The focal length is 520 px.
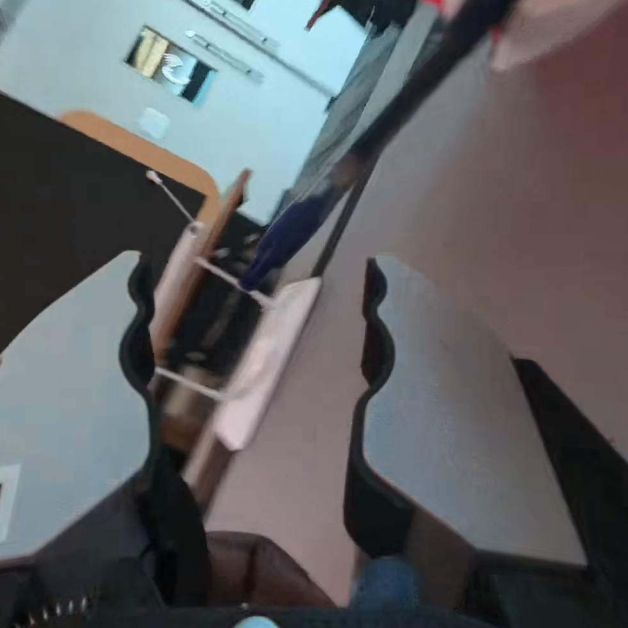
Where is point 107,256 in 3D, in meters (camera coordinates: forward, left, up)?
(0.583, 0.245, 0.068)

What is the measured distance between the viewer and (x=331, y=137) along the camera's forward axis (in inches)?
181.87

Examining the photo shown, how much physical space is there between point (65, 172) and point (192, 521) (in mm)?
587

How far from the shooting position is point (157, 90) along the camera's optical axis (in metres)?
4.699

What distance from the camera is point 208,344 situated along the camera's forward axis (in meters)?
2.163

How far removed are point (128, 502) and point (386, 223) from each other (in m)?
0.482

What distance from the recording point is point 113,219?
588 mm

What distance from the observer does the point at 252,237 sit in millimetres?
2178

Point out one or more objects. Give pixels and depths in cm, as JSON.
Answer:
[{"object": "pen", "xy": [281, 237], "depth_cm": 14.5}]

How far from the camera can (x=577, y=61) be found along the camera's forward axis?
1.208ft

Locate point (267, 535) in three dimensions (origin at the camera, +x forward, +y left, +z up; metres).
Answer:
(0.430, 0.041, -0.181)

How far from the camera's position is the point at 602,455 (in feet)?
0.259

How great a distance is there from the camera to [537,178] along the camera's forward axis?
1.120 ft

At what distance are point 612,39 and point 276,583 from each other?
14.95 inches
